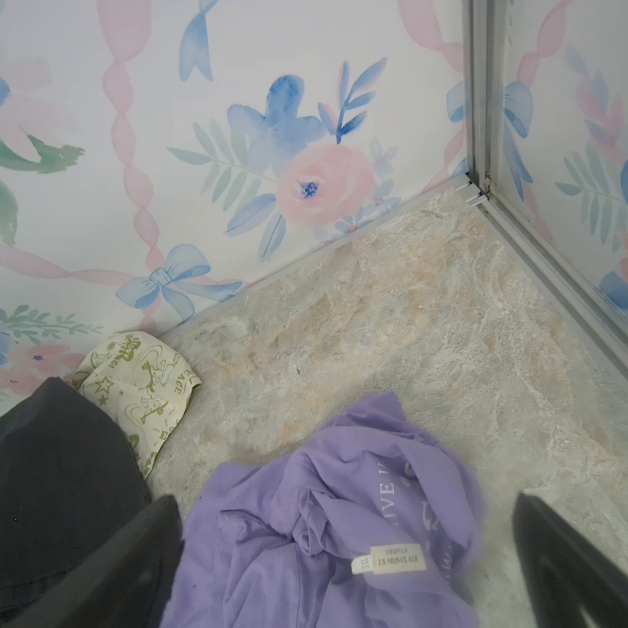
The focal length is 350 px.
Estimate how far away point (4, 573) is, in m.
0.327
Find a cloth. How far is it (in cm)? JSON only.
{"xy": [135, 378], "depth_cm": 51.1}
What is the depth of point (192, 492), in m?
0.428
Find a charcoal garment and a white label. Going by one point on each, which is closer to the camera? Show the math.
Charcoal garment: at (13, 517), depth ≈ 36.2 cm
White label: at (390, 559), depth ≈ 25.8 cm
Comparison: 25.8 < 36.2
Closer to the camera: white label
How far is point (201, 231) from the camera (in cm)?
49.6
